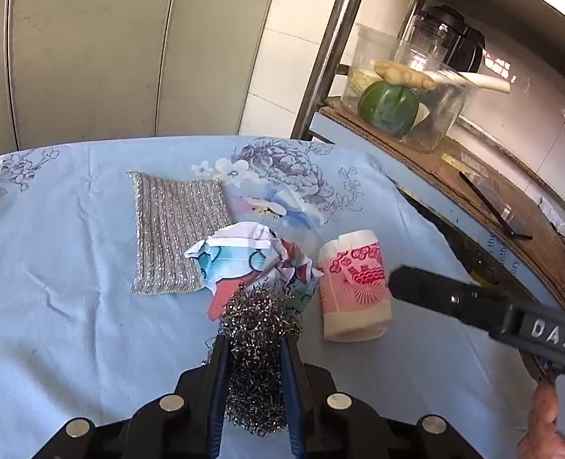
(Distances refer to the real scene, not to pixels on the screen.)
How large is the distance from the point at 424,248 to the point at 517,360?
0.548 ft

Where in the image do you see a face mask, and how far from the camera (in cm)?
[249,259], 15.9 cm

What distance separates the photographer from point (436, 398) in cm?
18.9

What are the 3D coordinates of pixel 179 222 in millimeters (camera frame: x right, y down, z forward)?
(-80, -6, 234)

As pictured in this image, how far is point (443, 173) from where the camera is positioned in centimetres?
43.7

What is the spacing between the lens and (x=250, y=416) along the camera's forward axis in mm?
115

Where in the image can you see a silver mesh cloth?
(173,232)

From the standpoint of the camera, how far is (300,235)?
0.282m

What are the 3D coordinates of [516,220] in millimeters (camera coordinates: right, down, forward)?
(369, -26, 390)

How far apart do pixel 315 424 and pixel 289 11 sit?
1062 millimetres

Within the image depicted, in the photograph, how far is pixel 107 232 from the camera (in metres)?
0.217

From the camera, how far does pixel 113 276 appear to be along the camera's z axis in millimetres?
190

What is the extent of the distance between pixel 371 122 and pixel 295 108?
584mm

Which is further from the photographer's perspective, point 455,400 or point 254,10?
point 254,10

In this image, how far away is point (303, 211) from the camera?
0.312 metres

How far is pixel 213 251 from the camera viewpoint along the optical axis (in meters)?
0.163

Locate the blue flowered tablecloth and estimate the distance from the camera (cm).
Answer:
(46, 328), 14.4 cm

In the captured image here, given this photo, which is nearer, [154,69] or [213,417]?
[213,417]

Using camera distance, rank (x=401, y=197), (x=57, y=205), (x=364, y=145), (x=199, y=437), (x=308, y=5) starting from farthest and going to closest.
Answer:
1. (x=308, y=5)
2. (x=364, y=145)
3. (x=401, y=197)
4. (x=57, y=205)
5. (x=199, y=437)

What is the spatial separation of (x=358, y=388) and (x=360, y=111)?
1.361 ft

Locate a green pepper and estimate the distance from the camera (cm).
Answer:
(388,108), 43.4 cm

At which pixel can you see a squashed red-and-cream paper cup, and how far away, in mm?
[355, 292], 216 mm
